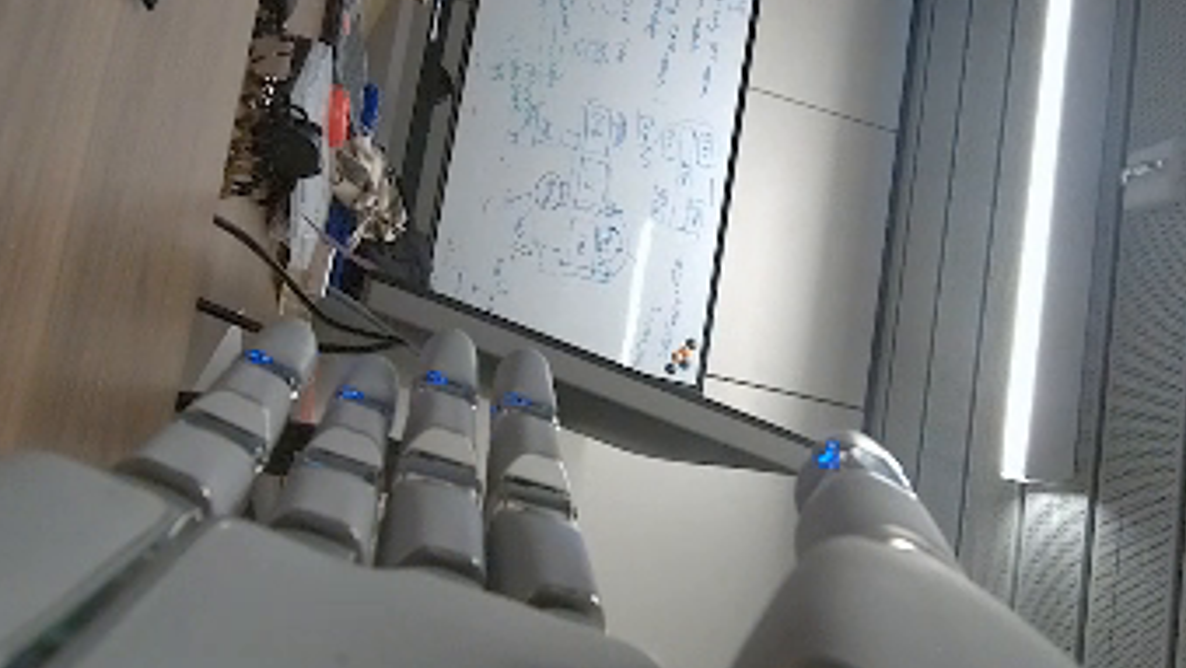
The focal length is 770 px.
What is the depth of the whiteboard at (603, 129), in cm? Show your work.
True size ≈ 75.0 cm
Edge pixels: (461, 105), (733, 152)
Size in pixels = √((733 - 461)² + (152 - 105)²) = 276 px
Distance = focal length × true size / size in pixels = 770 × 75.0 / 276 = 209.2 cm
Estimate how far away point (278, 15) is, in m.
0.608
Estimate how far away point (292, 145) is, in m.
0.682
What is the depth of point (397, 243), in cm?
171.9
